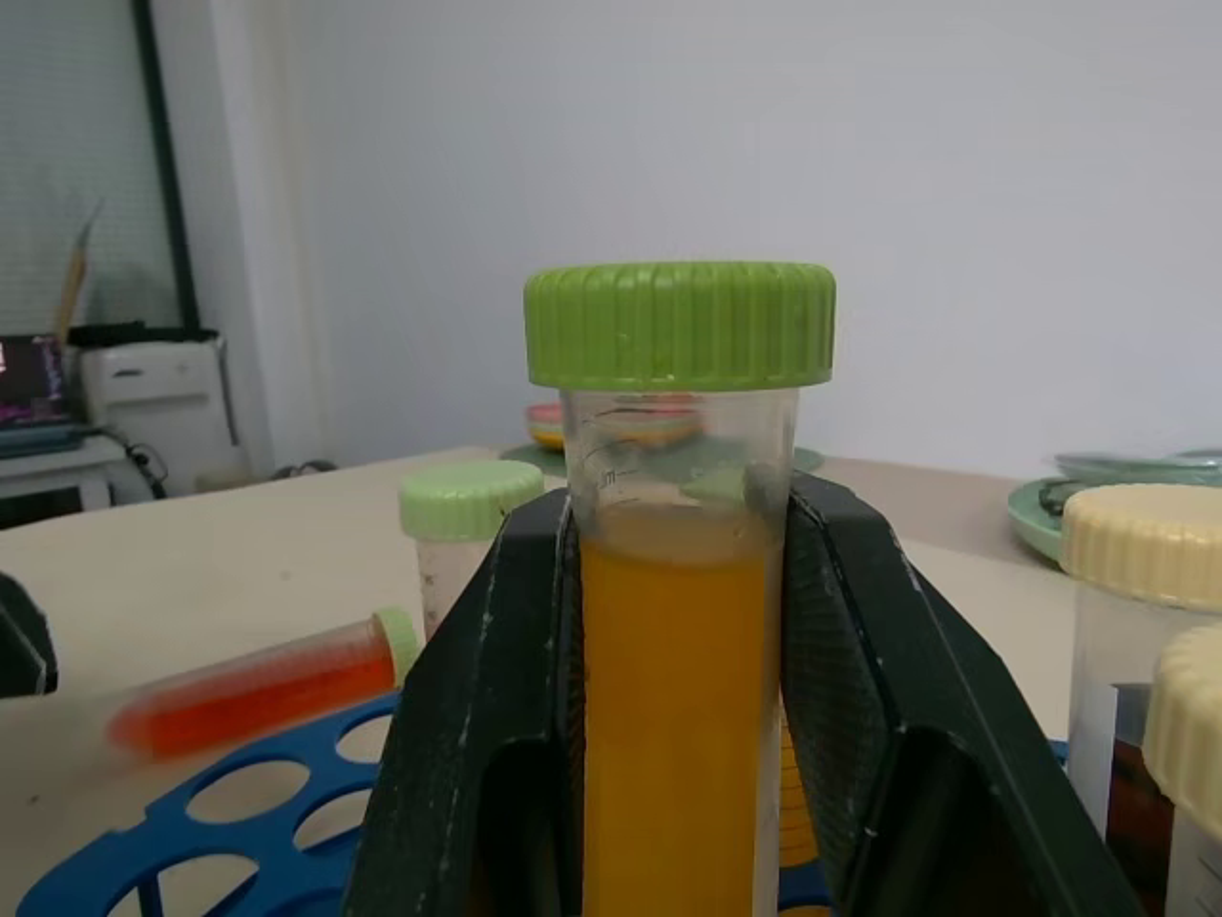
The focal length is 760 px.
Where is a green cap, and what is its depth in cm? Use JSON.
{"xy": [669, 325], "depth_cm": 7.0}
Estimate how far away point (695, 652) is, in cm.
7.9
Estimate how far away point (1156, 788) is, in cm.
11.8
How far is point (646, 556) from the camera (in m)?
0.079
